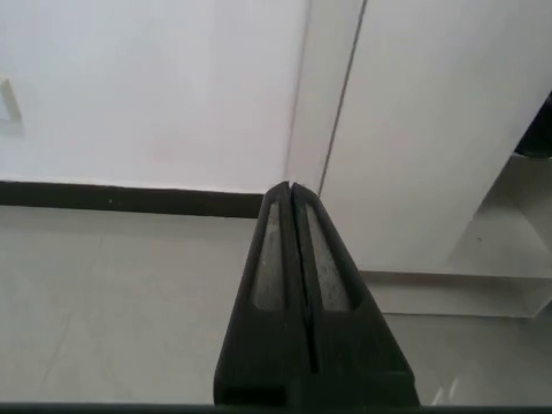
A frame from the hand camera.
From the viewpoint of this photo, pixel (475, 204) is 619 millimeters away.
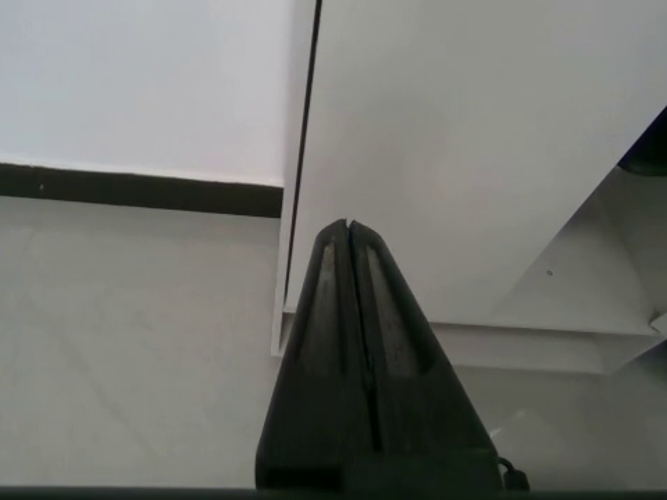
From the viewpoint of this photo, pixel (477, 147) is 378 millimeters away.
